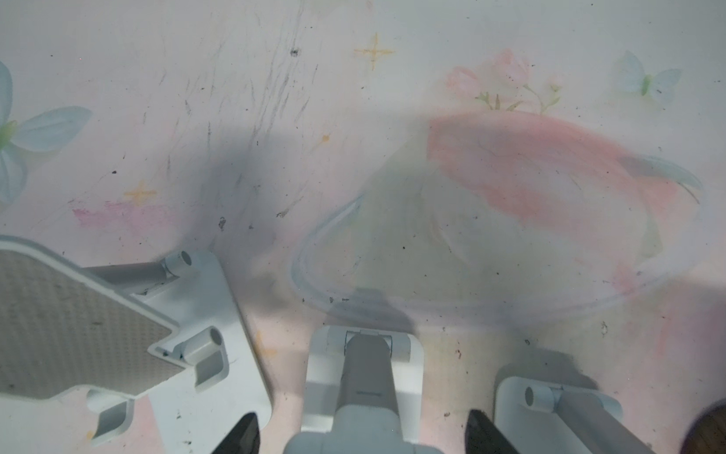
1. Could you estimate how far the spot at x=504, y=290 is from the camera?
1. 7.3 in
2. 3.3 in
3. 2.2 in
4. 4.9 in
1
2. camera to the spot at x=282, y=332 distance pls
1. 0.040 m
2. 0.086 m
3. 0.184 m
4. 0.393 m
3
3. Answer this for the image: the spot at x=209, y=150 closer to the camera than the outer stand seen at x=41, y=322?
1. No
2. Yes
1
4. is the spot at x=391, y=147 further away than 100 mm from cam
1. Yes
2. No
1
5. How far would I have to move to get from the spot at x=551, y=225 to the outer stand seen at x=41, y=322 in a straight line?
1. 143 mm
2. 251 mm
2
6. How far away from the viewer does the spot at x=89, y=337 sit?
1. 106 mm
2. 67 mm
1
